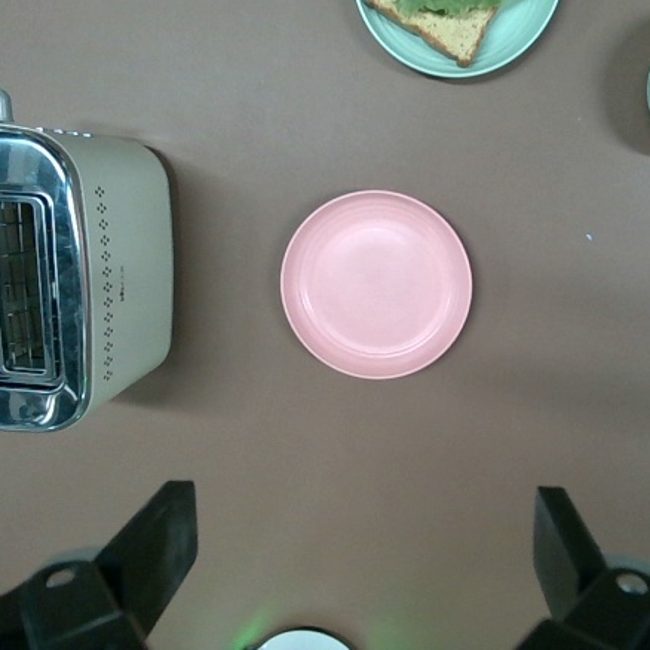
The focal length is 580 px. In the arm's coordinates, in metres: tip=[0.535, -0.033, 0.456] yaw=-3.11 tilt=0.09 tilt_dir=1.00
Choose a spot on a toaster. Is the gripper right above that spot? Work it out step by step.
Toaster: at (66, 208)
Going straight down, the gripper lands at: (415, 288)
Gap right in the picture ≈ -0.261 m
Gap up in the picture ≈ 0.091 m
Picture right, in the arm's axes = (cos(yaw), sin(yaw)) = (cos(-3.11), sin(-3.11)) = (-1.000, -0.032)
Picture up, in the arm's axes = (-sin(yaw), cos(yaw)) = (0.032, -1.000)
Move = gap right × picture right + gap up × picture up = -0.261 × (-1.000, -0.032) + 0.091 × (0.032, -1.000) = (0.264, -0.083) m
Goal = tip + move = (0.535, -0.033) + (0.264, -0.083) = (0.799, -0.116) m
Length of the move = √(0.264² + (-0.083)²) = 0.277 m
Lined up (within 0.02 m)? 0.277 ≥ 0.02, so no
